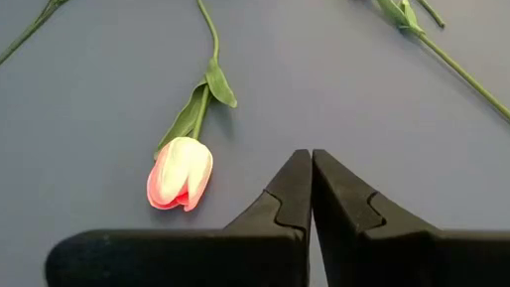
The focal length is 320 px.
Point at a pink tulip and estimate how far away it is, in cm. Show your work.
Position in the image: (181, 172)
Opposite edges: (165, 208), (195, 139)
Size in pixels = √((195 - 165)² + (208 - 139)²) = 75 px
Actual size ≈ 4.6 cm
Distance = focal length · actual size / size in pixels = 320 · 4.6 / 75 = 19.6 cm
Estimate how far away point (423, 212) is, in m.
0.183
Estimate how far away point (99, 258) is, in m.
0.035
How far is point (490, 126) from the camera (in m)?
0.226
